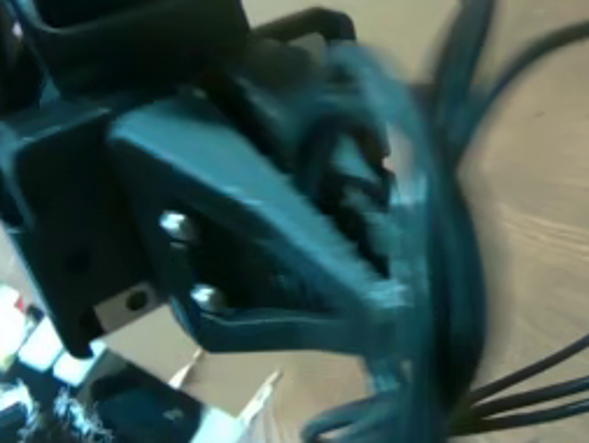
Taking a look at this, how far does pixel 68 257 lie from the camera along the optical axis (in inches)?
7.77

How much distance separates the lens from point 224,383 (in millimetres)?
1021

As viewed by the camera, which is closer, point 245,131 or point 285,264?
point 285,264

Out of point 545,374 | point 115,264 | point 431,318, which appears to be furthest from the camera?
point 545,374

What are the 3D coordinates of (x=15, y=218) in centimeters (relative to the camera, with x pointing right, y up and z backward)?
(-6.2, 0.1, -19.1)

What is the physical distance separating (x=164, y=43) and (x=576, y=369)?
439 millimetres

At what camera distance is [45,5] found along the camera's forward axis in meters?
0.172

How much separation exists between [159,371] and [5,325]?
10.624 ft

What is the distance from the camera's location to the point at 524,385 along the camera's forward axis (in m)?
0.574

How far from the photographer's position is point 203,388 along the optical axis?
3.335 ft

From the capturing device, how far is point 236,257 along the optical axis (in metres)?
0.183

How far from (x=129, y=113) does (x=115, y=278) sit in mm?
46

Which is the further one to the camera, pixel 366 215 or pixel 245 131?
pixel 245 131

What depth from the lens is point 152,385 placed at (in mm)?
3758

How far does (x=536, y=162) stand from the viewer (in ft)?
2.485

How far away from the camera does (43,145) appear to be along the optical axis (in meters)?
0.177

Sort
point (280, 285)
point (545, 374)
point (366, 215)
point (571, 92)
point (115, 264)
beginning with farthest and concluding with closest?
point (571, 92), point (545, 374), point (115, 264), point (280, 285), point (366, 215)

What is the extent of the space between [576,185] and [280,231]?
1.900 feet

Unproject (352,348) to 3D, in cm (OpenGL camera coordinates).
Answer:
(1.2, -2.5, -15.3)

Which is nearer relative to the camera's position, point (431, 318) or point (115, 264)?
point (431, 318)

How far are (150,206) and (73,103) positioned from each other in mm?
32

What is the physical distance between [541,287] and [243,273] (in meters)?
0.496

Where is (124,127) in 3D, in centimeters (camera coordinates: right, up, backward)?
(-3.5, 2.1, -17.4)
